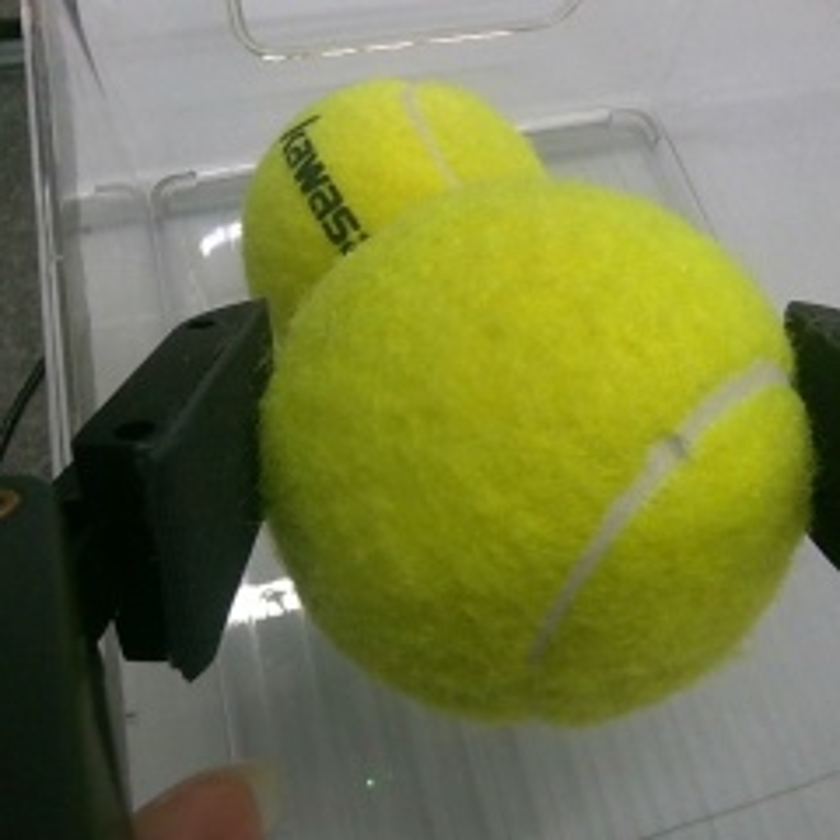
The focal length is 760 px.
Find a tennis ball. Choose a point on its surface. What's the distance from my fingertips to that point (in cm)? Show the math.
Where the fingertips would meet: at (509, 387), depth ≈ 10.8 cm
Tennis ball: at (533, 442), depth ≈ 7.9 cm
Forward = object depth - fingertip depth = 7.9 - 10.8 = -2.9 cm
Right of the fingertips ≈ 0.1 cm
Down from the fingertips ≈ 0.7 cm
Distance = sqrt(forward^2 + right^2 + down^2) = sqrt((-2.9)^2 + 0.1^2 + 0.7^2) = 3.0 cm
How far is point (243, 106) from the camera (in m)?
0.220
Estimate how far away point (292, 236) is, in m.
0.135
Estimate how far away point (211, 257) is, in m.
0.202
